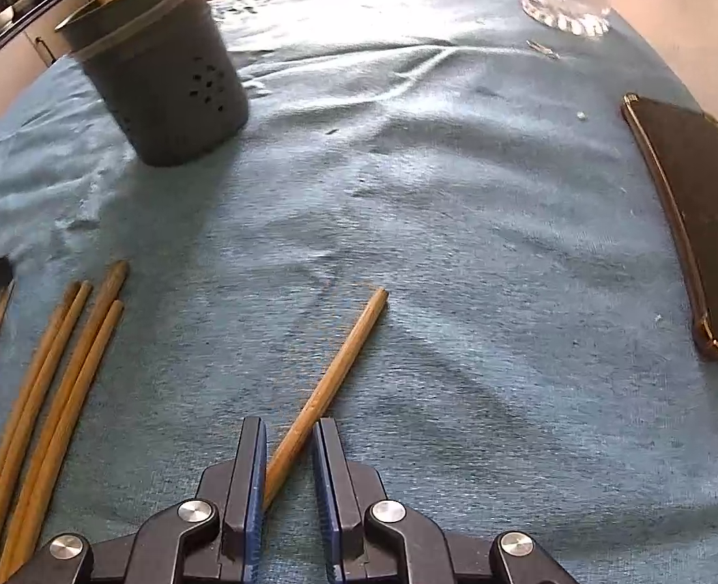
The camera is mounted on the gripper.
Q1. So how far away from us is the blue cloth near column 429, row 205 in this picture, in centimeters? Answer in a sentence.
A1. The blue cloth near column 429, row 205 appears at a camera distance of 17.3 cm.

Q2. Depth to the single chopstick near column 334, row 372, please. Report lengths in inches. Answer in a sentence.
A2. The camera is separated from the single chopstick near column 334, row 372 by 5.3 in.

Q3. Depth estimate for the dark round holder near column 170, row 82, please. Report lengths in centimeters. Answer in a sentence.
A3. The z-distance from the camera to the dark round holder near column 170, row 82 is 17.2 cm.

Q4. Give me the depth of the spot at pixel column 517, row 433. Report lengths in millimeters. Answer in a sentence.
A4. The spot at pixel column 517, row 433 sits 121 mm from the camera.

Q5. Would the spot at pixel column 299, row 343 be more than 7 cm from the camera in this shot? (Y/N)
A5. Y.

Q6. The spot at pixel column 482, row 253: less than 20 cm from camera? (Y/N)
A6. Y.

